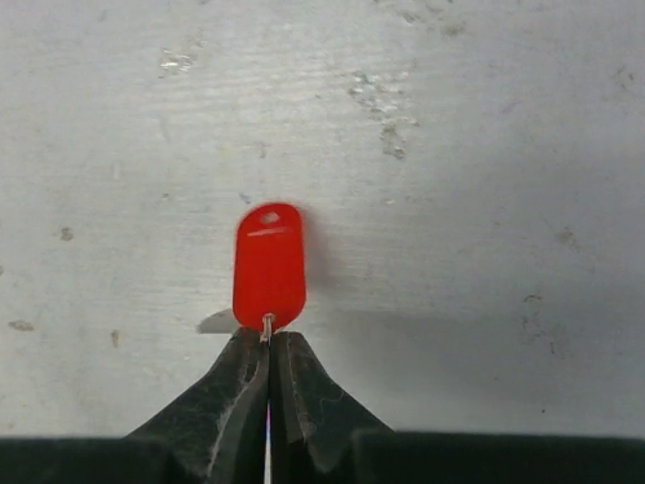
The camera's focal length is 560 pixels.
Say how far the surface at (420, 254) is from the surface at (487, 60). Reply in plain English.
Just about 6 cm.
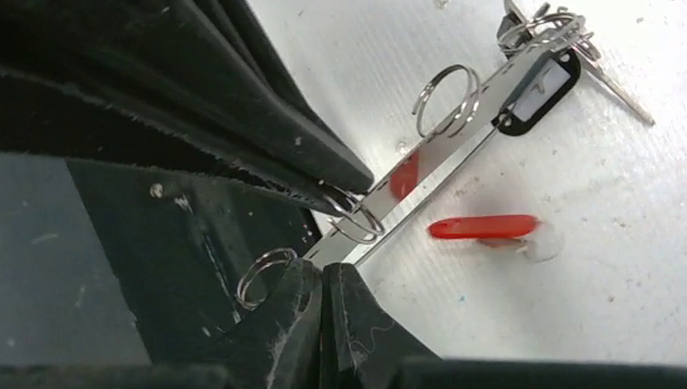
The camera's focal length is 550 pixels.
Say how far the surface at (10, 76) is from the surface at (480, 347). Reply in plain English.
Just about 23 cm.
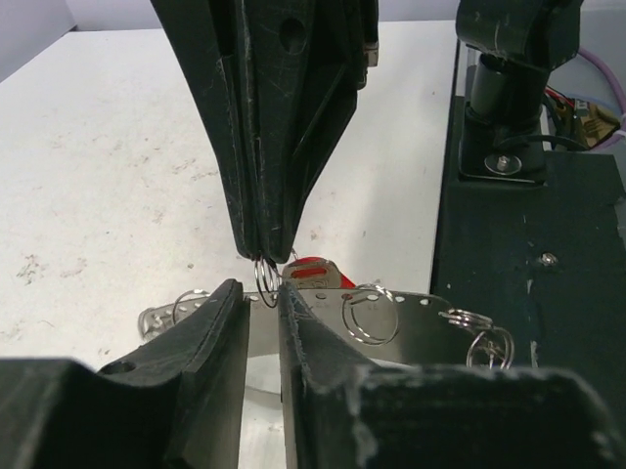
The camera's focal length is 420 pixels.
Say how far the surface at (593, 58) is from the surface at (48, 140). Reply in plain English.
Just about 66 cm.
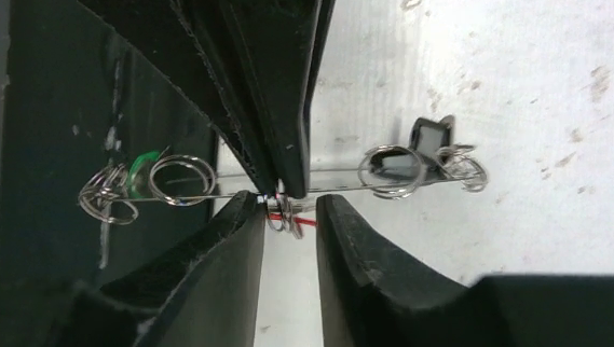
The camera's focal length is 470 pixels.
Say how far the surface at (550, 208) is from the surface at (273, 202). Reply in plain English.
Just about 21 cm.
